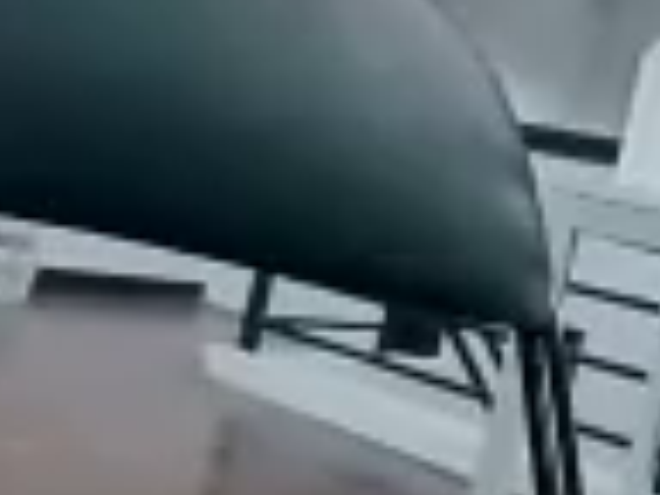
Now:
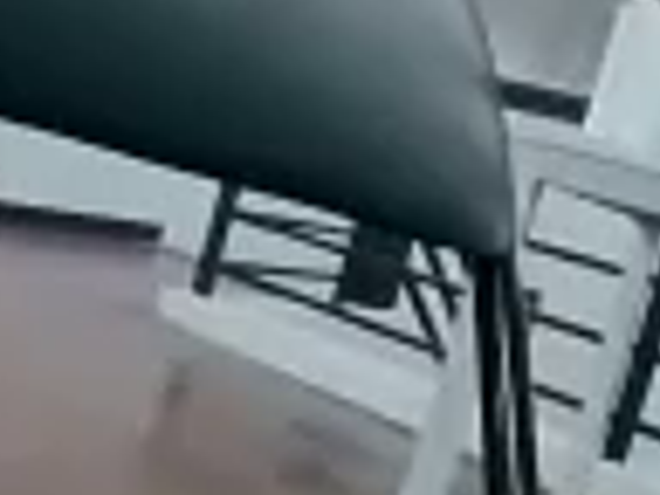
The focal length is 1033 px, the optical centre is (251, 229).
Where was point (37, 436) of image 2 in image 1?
out of view
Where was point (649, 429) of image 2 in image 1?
out of view
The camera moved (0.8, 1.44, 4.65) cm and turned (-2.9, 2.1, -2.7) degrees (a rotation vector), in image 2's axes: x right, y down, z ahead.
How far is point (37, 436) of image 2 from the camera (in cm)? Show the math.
In image 1: out of view, so can't triangulate
Depth by eye ≈ 185.4 cm
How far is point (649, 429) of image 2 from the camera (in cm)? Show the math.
In image 1: out of view, so can't triangulate
Depth by eye ≈ 249.9 cm
